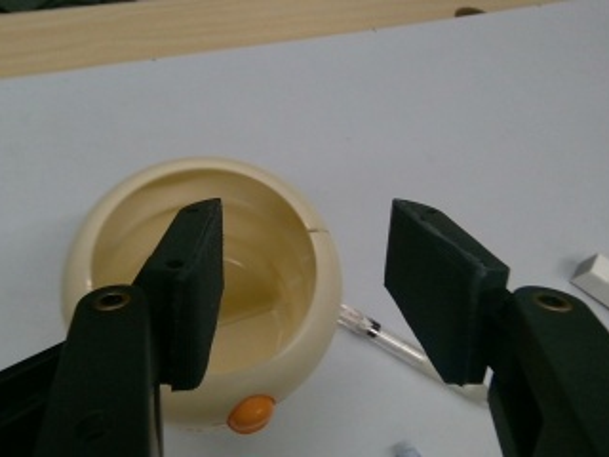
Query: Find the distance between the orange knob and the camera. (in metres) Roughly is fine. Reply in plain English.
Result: I'd estimate 0.13 metres.
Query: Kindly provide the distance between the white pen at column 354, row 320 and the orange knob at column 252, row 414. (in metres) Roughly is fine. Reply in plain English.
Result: Just about 0.12 metres.
